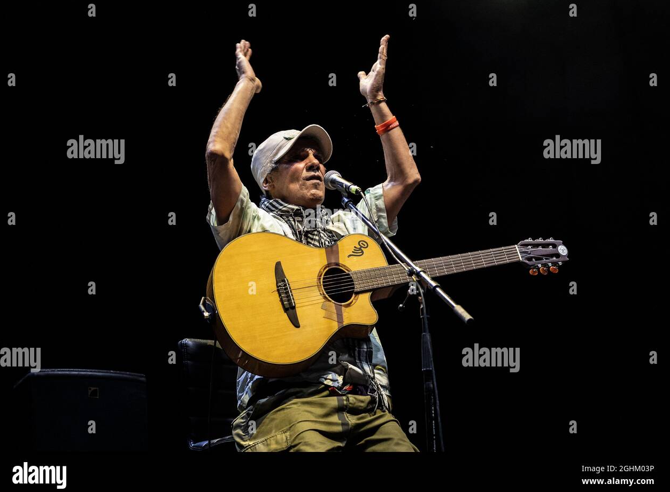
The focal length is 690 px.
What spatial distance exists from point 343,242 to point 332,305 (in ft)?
1.08

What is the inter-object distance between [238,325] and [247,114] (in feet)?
5.54

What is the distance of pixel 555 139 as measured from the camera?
4.15 meters

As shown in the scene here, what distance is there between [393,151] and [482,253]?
681 mm

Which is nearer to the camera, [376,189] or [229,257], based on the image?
[229,257]

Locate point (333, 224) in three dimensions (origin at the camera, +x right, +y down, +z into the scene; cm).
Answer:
(-1, -11, 333)

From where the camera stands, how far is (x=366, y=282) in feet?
9.60

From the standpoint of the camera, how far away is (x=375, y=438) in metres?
2.78

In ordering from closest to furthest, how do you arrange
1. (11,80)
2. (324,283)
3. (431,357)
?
(431,357), (324,283), (11,80)

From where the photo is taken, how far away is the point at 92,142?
373cm

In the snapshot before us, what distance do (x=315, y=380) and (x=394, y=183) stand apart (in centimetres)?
107

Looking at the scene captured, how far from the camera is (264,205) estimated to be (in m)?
3.30

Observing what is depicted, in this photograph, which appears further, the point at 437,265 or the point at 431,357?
the point at 437,265

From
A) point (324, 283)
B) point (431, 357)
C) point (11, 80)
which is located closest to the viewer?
point (431, 357)

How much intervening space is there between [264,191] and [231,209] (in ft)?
1.39

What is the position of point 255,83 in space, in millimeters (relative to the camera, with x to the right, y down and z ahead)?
(-358, -730, 3101)

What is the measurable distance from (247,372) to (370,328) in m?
0.55

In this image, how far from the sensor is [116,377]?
2.98 m

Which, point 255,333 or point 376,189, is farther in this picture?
point 376,189

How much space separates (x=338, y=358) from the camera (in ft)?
9.59

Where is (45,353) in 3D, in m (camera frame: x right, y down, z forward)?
(-1.50, 0.56, 3.58)

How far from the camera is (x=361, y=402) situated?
2820 mm

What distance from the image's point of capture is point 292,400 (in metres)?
2.77
